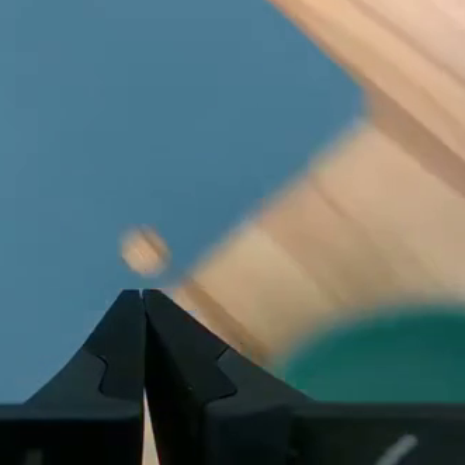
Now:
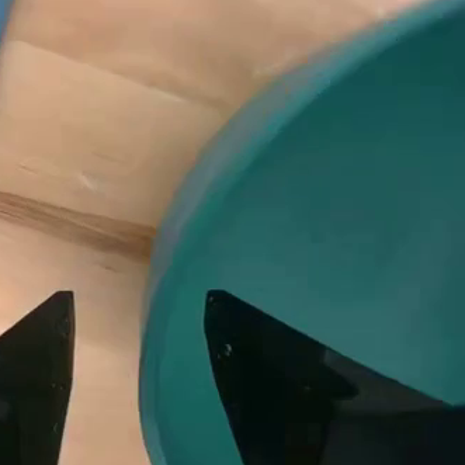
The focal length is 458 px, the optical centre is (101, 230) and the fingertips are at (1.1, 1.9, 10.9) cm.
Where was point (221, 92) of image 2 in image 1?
[344, 295]
